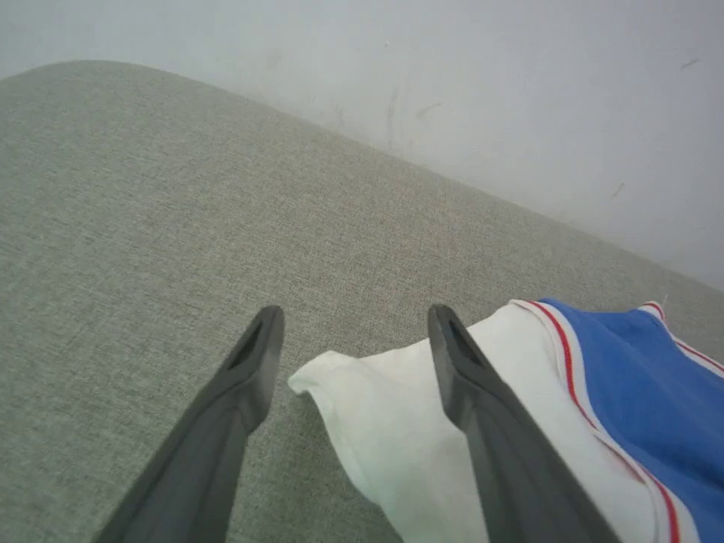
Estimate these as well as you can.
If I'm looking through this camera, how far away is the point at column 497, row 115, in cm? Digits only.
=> 38.0
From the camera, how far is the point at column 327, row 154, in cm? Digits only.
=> 28.3
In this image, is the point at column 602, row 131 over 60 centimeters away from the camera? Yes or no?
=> no
